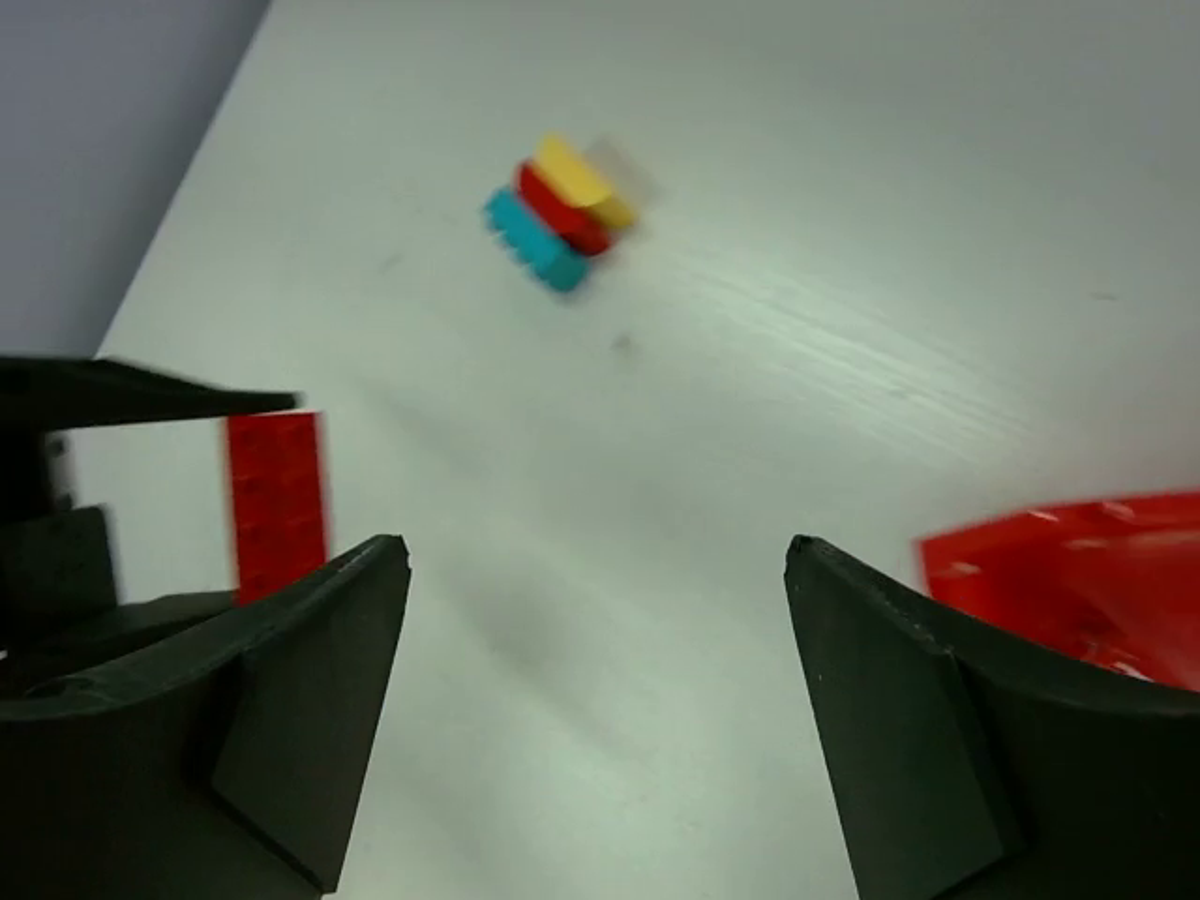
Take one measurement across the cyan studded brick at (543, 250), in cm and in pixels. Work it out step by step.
Actual size ≈ 7.0 cm
Opposite edges: (489, 201), (579, 284)
Size in pixels = √((579 − 489)² + (284 − 201)²) = 122 px
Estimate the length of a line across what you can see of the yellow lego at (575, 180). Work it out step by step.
Actual size ≈ 6.6 cm
Opposite edges: (539, 145), (622, 227)
Size in pixels = √((622 − 539)² + (227 − 145)²) = 117 px
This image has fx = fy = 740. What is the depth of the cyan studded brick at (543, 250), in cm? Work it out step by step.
Distance = focal length × actual size ÷ size in pixels = 740 × 7.0 ÷ 122 = 42.5 cm
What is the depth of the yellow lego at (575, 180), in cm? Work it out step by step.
Distance = focal length × actual size ÷ size in pixels = 740 × 6.6 ÷ 117 = 41.7 cm
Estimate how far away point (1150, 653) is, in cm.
25.7
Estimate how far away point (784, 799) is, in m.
0.316
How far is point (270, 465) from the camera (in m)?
0.247
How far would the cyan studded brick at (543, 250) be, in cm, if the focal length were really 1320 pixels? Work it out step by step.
Distance = focal length × actual size ÷ size in pixels = 1320 × 7.0 ÷ 122 = 75.7 cm
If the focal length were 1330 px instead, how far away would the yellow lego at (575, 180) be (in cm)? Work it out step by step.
Distance = focal length × actual size ÷ size in pixels = 1330 × 6.6 ÷ 117 = 75.0 cm
